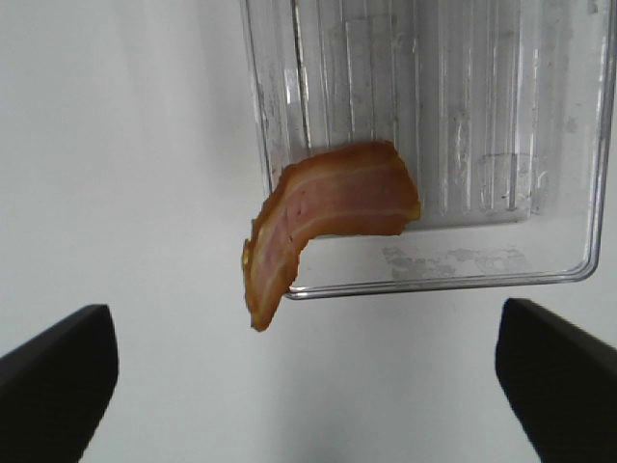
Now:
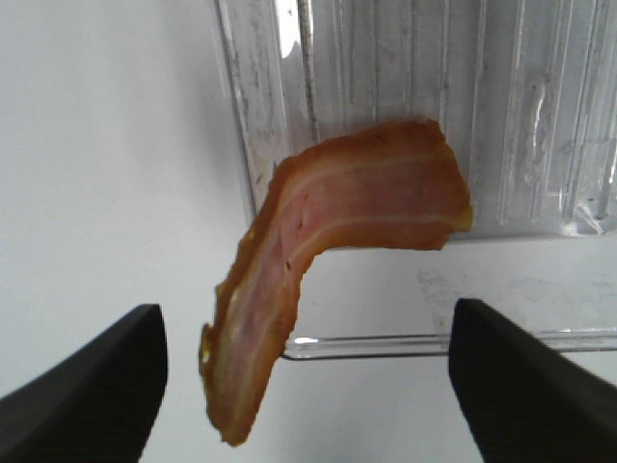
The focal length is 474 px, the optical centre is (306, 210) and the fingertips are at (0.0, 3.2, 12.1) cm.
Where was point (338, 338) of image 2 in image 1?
[325, 286]
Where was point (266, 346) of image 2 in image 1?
[277, 281]
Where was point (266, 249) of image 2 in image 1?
[278, 214]
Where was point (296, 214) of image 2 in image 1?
[296, 204]
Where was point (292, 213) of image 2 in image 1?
[294, 202]
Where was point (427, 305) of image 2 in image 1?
[388, 265]
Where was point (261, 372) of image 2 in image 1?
[274, 295]
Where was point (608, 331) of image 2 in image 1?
[510, 274]
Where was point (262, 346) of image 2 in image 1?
[275, 279]
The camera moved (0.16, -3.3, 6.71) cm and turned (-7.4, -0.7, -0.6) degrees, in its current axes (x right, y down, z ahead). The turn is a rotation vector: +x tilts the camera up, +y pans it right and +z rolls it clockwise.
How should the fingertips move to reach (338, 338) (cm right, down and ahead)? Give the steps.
Match in image 1: (325, 286)
Lens distortion: small
Corrected for the turn = (325, 286) rotated by (7.4, 0.7, 0.6) degrees = (330, 224)
Parallax in y = 224 − 338 = -114 px
Pixels from centre = 224 − 210 = 14 px
Depth = (focal length × move down − pixels from centre × move ahead) / parallax = (474 × (-3.3) − 14 × 6.71) / (-114) = (-1564.2 − 93.94) / (-114) = -1658.14 / (-114) = 14.5 cm
Right of the camera = (x − centre x) × depth / focal length = (338 − 306) × 14.5 / 474 = 1.0 cm
Down from the camera = (y − centre y) × depth / focal length = (338 − 210) × 14.5 / 474 = 3.9 cm
Offset = (right, down, depth) − fingertips = (1.0, 3.9, 14.5) − (0.0, 3.2, 12.1) = (1.0, 0.7, 2.4) cm
Would closing now pinch that exact spot? no
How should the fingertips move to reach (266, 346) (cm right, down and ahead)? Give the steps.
Match in image 1: (277, 281)
Lens distortion: small
Corrected for the turn = (277, 281) rotated by (7.4, 0.7, 0.6) degrees = (283, 219)
Parallax in y = 219 − 346 = -127 px
Pixels from centre = 219 − 210 = 9 px
Depth = (focal length × move down − pixels from centre × move ahead) / parallax = (474 × (-3.3) − 9 × 6.71) / (-127) = (-1564.2 − 60.39) / (-127) = -1624.59 / (-127) = 12.8 cm
Right of the camera = (x − centre x) × depth / focal length = (266 − 306) × 12.8 / 474 = -1.1 cm
Down from the camera = (y − centre y) × depth / focal length = (346 − 210) × 12.8 / 474 = 3.7 cm
Offset = (right, down, depth) − fingertips = (-1.1, 3.7, 12.8) − (0.0, 3.2, 12.1) = (-1.1, 0.5, 0.7) cm
Would closing now pinch that exact spot? maybe
